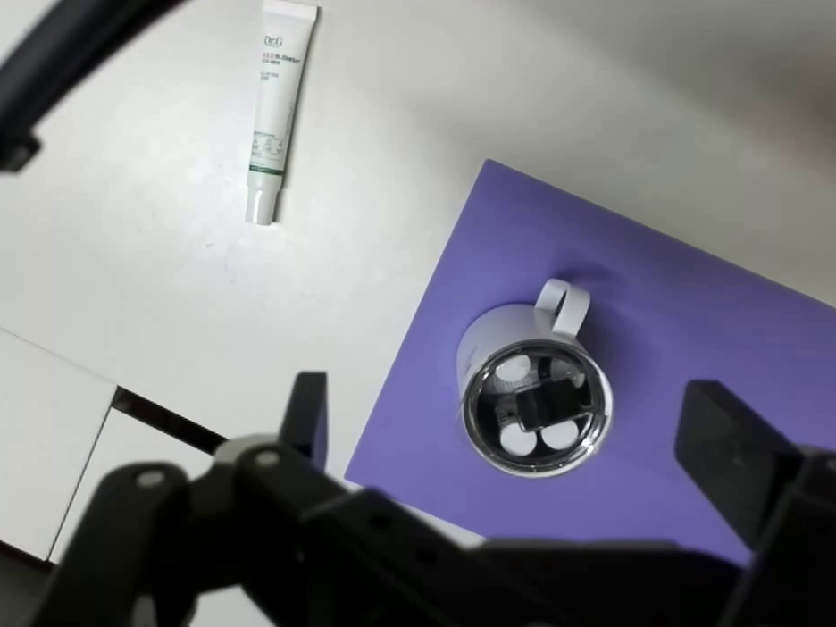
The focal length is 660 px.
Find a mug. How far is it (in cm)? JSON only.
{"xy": [537, 398], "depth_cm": 37.8}
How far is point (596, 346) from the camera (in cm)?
46.0
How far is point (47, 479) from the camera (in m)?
0.523
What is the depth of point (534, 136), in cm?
42.8
